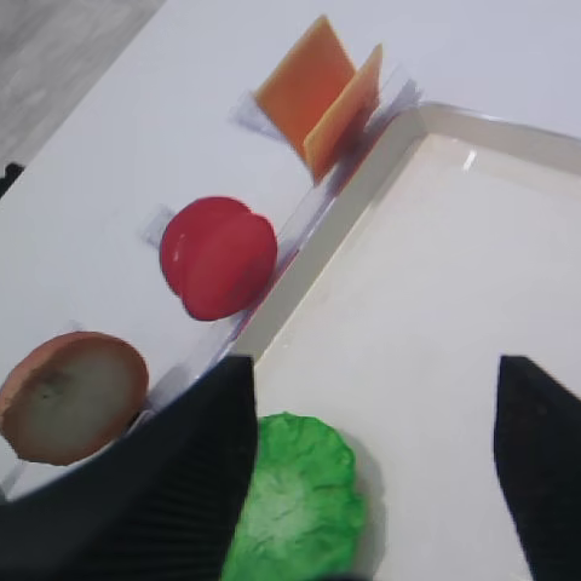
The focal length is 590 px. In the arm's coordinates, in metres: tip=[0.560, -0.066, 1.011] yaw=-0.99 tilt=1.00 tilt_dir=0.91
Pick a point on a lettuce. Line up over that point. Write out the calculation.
Lettuce: pixel (295, 508)
Where the gripper would land: (569, 532)
Offset right in the picture ≈ -0.148 m
Offset up in the picture ≈ 0.017 m
Picture right, in the arm's axes = (cos(yaw), sin(yaw)) = (cos(-0.99), sin(-0.99)) = (0.549, -0.836)
Picture up, in the arm's axes = (-sin(yaw), cos(yaw)) = (0.836, 0.549)
Move = offset right × picture right + offset up × picture up = -0.148 × (0.549, -0.836) + 0.017 × (0.836, 0.549) = (-0.067, 0.133) m
Goal = tip + move = (0.560, -0.066) + (-0.067, 0.133) = (0.493, 0.067) m
Length of the move = √((-0.067)² + 0.133²) = 0.149 m
Lined up to begin with (within 0.02 m)? 0.149 ≥ 0.02, so no
